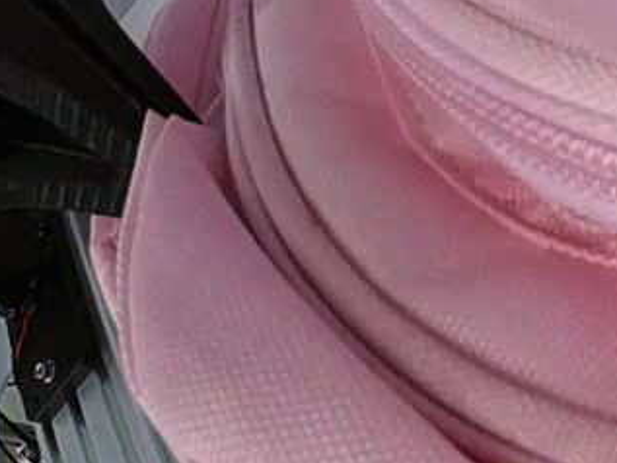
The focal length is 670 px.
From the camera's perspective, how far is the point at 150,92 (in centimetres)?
11.8

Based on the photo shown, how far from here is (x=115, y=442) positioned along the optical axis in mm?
321

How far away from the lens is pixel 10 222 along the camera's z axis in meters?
0.380

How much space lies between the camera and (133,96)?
0.379ft

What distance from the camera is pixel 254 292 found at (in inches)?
3.54

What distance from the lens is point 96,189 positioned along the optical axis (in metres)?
0.123

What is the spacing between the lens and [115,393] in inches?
13.21

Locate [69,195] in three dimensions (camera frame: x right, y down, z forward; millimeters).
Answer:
(-47, -6, 125)

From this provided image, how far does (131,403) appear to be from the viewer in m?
0.323

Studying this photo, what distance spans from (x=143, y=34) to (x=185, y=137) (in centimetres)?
39.3

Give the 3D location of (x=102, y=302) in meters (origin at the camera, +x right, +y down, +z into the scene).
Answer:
(-0.116, 0.040, 0.366)

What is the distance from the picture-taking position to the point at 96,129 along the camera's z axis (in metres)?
0.112

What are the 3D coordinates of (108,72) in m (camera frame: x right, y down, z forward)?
(-0.036, -0.028, 0.115)
